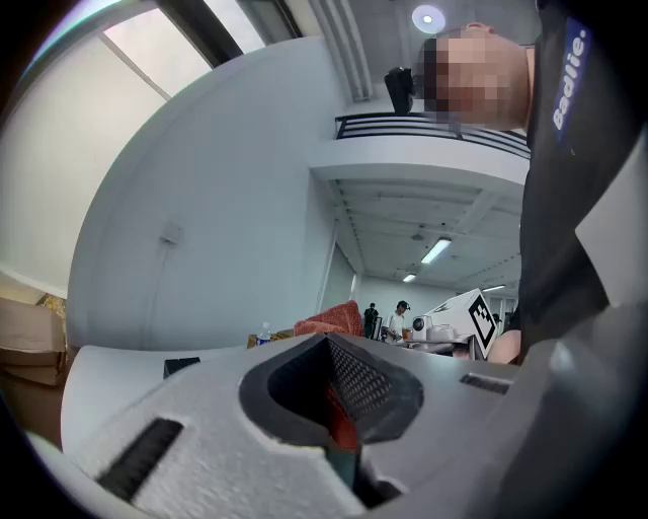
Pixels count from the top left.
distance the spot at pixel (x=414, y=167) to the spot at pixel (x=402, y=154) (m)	0.162
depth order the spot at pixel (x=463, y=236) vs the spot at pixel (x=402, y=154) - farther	spot at pixel (x=463, y=236)
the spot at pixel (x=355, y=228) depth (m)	2.822
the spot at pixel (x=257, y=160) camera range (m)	0.859
